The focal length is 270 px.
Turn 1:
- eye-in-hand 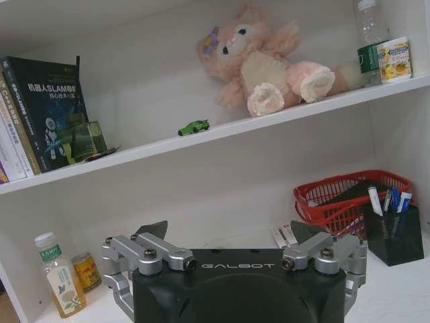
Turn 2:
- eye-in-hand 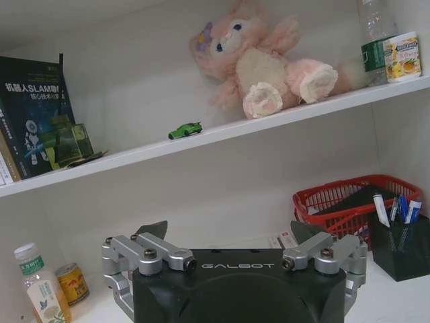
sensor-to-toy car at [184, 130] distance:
525 millimeters
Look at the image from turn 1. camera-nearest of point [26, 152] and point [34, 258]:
Point [26, 152]
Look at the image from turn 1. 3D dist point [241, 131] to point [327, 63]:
366 millimeters
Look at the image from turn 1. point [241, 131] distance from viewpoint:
512 millimeters
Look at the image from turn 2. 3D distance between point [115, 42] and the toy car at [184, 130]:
340 millimeters
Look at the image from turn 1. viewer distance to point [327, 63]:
695 millimeters
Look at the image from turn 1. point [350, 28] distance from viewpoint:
675 millimeters
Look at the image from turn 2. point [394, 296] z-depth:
450 millimeters
